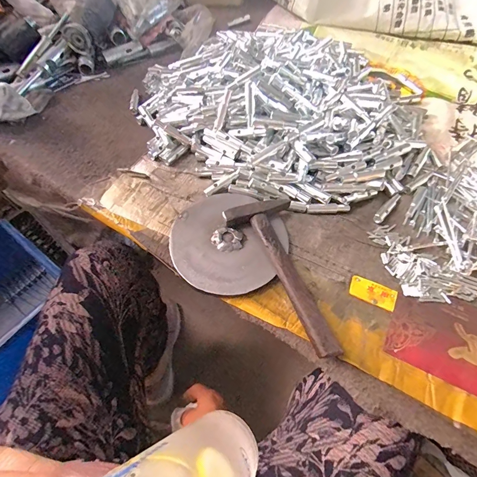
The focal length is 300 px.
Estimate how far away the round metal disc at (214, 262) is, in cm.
33.5
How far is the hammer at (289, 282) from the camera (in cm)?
31.0
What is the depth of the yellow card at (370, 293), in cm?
31.2
